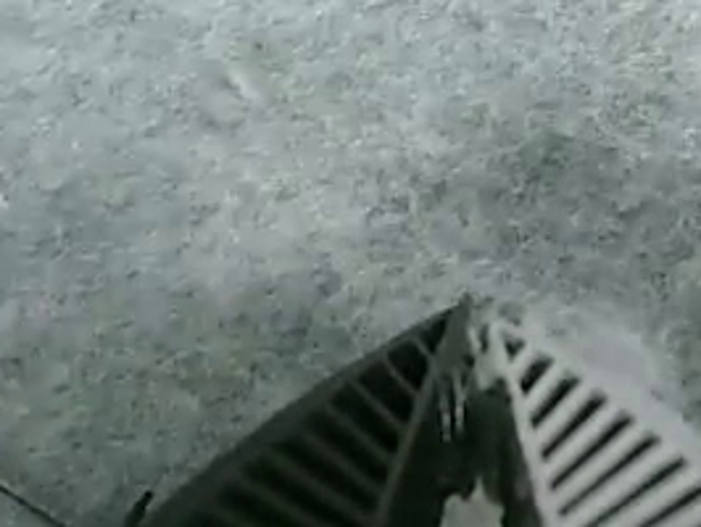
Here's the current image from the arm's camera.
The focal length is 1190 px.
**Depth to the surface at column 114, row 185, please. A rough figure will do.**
24 centimetres

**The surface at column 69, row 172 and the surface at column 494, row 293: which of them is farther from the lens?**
The surface at column 69, row 172

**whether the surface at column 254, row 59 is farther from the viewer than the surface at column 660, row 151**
Yep

